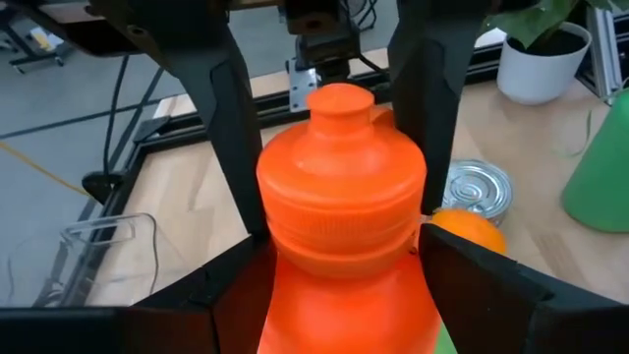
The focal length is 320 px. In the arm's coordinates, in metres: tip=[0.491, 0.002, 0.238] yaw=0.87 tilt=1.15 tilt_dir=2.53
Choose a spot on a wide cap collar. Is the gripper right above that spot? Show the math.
Wide cap collar: pixel (342, 218)
Going straight down, the gripper lands at: (346, 235)
Error right in the picture ≈ 0.003 m
Error up in the picture ≈ -0.019 m (measured in the arm's xy plane; from this camera angle, the point appears above the landing spot)
Picture right, in the arm's axes = (cos(yaw), sin(yaw)) = (cos(0.87), sin(0.87)) = (0.645, 0.764)
Picture up, in the arm's axes = (-sin(yaw), cos(yaw)) = (-0.764, 0.645)
Move = error right × picture right + error up × picture up = 0.003 × (0.645, 0.764) + (-0.019) × (-0.764, 0.645) = (0.016, -0.010) m
Goal = tip + move = (0.491, 0.002) + (0.016, -0.010) = (0.507, -0.008) m
Distance to move = √(0.016² + (-0.010)²) = 0.019 m
Lined up (within 0.02 m)? 0.019 < 0.02, so yes
